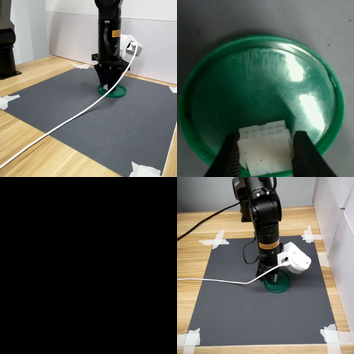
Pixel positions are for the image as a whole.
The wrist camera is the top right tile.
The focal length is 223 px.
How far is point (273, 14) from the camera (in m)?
0.103
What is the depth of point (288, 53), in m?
0.109
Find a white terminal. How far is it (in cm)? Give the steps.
Pixel: (265, 146)
Edges: (239, 152), (292, 144)
Size in the image = √((292 − 239)² + (152 − 144)²) = 54 px
Physical size ≈ 2.7 cm
Depth = focal length × physical size ÷ size in the image = 223 × 2.7 ÷ 54 = 11.2 cm
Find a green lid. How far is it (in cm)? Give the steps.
Pixel: (259, 99)
Edges: (178, 105), (342, 90)
Size in the image = √((342 − 178)² + (105 − 90)²) = 165 px
Physical size ≈ 8.6 cm
Depth = focal length × physical size ÷ size in the image = 223 × 8.6 ÷ 165 = 11.6 cm
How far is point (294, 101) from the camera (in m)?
0.120
